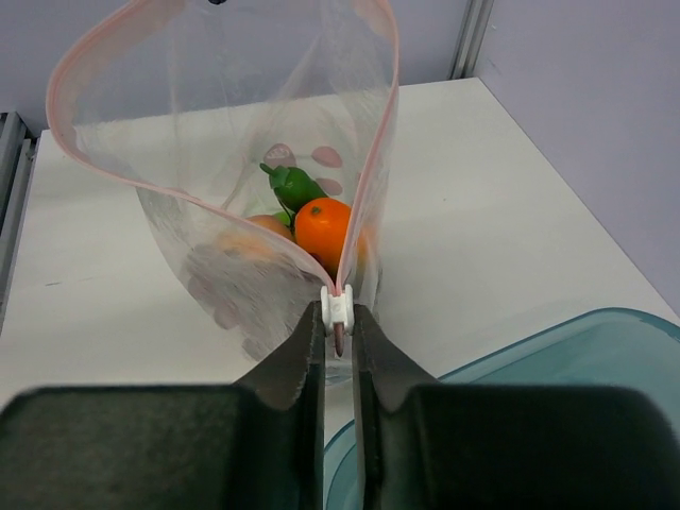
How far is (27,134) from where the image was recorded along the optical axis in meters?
0.635

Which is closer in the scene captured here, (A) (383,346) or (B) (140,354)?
(A) (383,346)

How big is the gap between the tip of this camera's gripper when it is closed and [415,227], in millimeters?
389

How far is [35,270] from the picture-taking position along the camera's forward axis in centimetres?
45.7

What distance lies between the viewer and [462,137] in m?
0.633

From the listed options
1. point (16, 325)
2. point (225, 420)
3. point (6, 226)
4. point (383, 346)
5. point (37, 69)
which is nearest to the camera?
point (225, 420)

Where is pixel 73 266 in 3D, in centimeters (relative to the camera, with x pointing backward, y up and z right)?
(-46.2, -0.7, -30.3)

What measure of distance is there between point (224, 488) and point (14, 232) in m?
0.608

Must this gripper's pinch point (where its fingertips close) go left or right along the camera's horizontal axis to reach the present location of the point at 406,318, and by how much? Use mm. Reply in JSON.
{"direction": "right", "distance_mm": 68}

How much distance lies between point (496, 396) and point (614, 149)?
0.579 m

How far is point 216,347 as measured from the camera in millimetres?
414

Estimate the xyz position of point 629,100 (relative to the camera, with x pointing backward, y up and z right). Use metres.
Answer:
(-0.467, 0.181, 0.324)

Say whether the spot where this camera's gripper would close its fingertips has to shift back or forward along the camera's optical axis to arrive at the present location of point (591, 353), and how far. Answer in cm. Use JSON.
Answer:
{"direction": "forward", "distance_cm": 24.2}

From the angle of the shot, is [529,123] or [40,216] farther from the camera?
[529,123]

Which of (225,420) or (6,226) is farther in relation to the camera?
(6,226)

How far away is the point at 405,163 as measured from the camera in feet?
1.942

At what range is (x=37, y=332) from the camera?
41.4 centimetres

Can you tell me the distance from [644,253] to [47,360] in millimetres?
656

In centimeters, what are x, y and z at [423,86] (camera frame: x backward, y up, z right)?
(-70.8, 29.5, 13.5)

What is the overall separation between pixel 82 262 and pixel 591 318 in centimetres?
52.5

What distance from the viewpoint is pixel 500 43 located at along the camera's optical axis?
2.155 feet

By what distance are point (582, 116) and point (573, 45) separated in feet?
0.296

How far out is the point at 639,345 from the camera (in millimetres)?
371

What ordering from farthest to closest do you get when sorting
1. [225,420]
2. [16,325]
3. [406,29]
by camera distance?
[406,29] → [16,325] → [225,420]

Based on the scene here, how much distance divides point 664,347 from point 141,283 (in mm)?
514

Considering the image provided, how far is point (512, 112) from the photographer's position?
2.177 feet

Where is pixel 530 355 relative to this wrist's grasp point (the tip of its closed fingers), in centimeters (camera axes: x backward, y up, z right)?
(-19.8, -6.1, 15.8)
